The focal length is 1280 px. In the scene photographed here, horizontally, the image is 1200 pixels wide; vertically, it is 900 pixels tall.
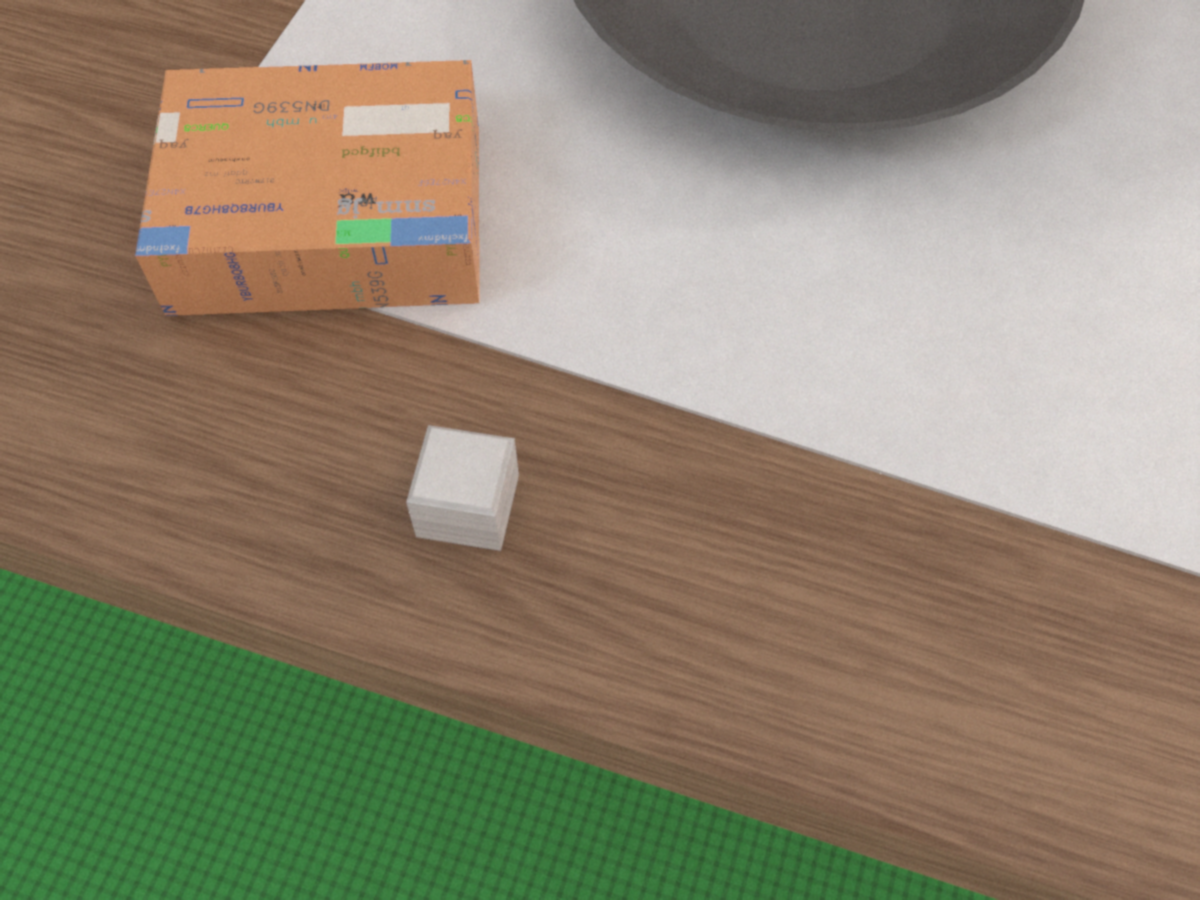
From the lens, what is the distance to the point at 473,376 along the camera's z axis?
1.123 feet

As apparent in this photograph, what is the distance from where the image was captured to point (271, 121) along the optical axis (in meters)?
0.348

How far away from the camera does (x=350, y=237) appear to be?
0.328m

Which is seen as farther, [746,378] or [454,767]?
[454,767]

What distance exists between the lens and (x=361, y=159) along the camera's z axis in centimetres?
34.1

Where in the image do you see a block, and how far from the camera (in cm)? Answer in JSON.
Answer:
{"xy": [463, 487], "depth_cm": 30.1}

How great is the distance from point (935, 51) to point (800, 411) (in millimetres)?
137

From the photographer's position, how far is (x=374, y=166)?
1.116ft

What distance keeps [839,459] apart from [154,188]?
0.633 ft

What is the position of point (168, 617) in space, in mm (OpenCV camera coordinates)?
(-111, 43, 330)

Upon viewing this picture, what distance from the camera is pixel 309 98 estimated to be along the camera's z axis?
352 mm

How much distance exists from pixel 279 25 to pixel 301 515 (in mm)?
177

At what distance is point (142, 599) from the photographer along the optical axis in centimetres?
32.3

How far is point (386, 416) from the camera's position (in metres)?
0.336

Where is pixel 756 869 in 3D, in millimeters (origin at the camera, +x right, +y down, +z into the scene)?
(132, 355, 1079)

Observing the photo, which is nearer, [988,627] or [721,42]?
[988,627]

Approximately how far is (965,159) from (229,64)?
228 mm

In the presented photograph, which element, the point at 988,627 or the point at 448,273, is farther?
the point at 448,273
